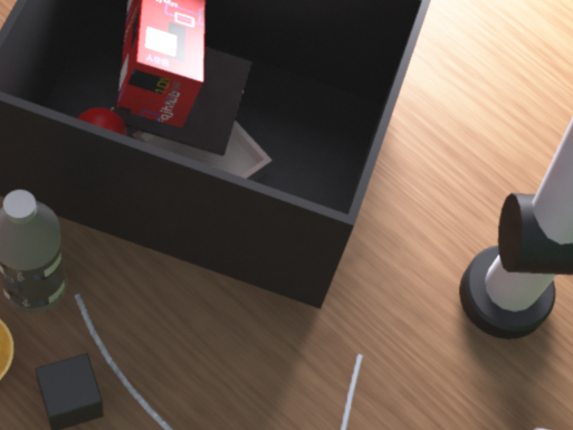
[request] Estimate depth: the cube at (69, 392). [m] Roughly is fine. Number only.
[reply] 1.2
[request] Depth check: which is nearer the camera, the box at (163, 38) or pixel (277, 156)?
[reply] box at (163, 38)
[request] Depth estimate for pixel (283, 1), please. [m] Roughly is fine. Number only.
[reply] 1.3
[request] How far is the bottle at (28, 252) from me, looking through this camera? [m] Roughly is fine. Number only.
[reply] 1.1
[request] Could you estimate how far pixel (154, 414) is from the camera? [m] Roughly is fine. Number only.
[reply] 1.2
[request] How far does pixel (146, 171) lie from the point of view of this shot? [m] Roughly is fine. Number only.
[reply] 1.2
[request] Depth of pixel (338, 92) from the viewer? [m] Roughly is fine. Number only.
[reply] 1.4
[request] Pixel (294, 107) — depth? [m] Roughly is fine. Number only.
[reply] 1.4
